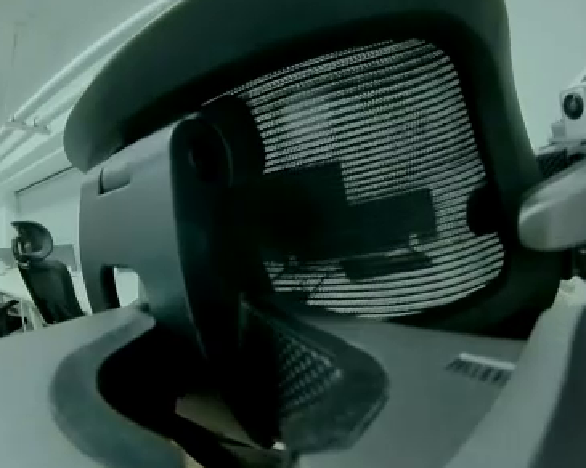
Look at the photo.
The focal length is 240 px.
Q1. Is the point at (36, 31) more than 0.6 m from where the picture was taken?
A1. Yes

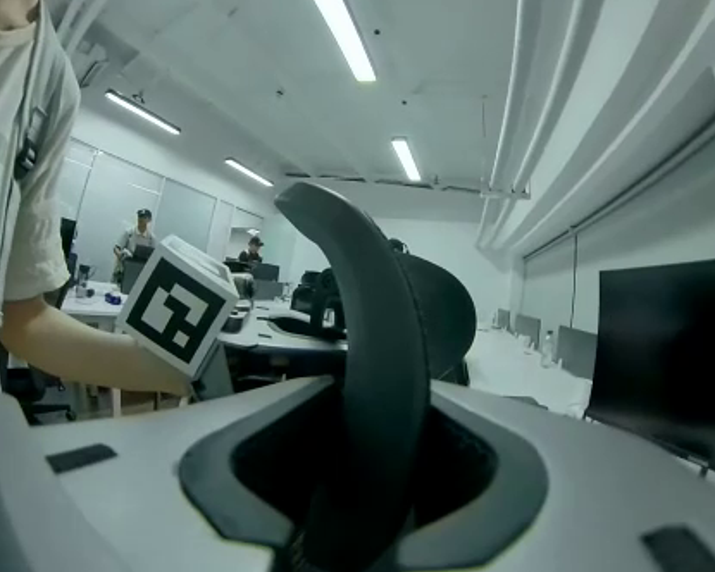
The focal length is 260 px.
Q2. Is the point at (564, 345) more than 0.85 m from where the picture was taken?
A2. Yes

